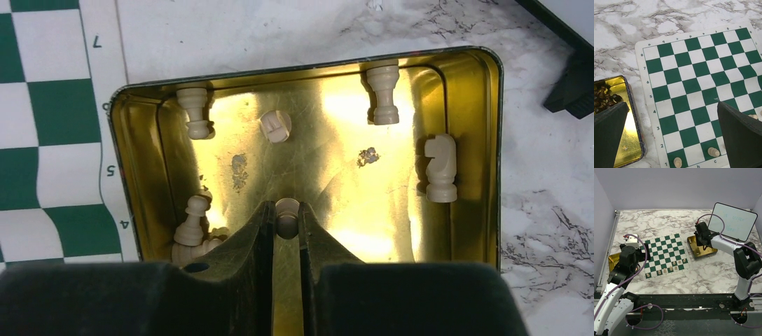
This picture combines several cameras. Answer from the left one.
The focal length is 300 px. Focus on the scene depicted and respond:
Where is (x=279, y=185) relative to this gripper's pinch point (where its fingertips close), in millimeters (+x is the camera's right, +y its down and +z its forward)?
(-6, -9, 36)

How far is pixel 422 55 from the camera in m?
0.128

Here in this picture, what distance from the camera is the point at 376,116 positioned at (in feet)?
0.554

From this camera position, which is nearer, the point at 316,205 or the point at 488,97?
the point at 488,97

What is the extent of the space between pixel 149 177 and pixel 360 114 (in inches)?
4.74

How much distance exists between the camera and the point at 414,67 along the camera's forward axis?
0.175 metres

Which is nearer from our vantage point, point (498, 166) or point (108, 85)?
point (498, 166)

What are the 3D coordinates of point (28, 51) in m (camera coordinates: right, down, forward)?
(-0.153, -0.067, 0.170)

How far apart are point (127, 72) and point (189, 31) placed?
0.042 metres

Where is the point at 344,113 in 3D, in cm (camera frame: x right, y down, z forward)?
(2.7, -3.3, 17.9)

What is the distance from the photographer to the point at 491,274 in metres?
0.034

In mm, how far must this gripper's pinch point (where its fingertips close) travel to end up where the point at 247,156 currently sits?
49

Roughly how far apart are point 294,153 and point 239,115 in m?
0.039

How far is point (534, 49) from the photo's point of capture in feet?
0.585

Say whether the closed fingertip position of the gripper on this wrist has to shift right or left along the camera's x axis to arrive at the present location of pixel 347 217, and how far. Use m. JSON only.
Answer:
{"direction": "right", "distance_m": 0.036}

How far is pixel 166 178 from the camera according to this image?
0.568ft

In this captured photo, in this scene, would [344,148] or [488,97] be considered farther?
[344,148]

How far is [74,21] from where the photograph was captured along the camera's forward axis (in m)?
0.168

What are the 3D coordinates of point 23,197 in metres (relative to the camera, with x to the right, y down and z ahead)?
(-0.166, 0.017, 0.181)

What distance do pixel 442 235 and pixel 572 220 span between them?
90 mm

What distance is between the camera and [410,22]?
0.174 metres

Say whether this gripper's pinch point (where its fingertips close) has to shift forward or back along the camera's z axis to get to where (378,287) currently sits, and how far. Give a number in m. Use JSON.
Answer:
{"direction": "back", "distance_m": 0.117}

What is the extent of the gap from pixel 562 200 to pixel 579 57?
88mm

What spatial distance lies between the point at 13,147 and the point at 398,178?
23.0 centimetres

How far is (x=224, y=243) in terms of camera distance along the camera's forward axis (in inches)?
3.65
